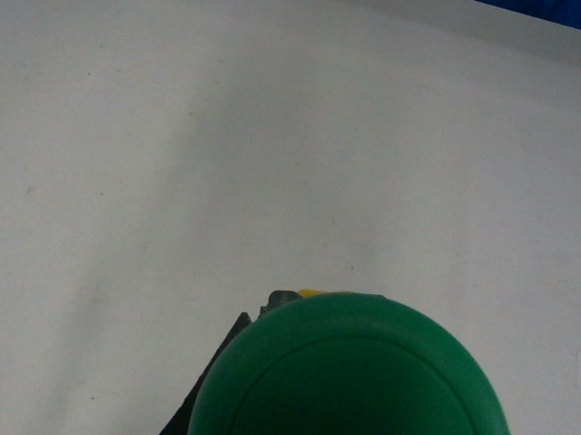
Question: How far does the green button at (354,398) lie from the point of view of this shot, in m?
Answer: 0.061 m, roughly.

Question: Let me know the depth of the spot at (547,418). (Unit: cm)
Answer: Roughly 20.2 cm from the viewpoint.

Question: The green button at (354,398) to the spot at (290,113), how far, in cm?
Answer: ~21.1 cm

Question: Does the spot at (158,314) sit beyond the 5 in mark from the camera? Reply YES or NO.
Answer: YES

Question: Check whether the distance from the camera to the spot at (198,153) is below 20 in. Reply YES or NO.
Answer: YES

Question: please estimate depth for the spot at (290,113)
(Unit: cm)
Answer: That's 25.5 cm.

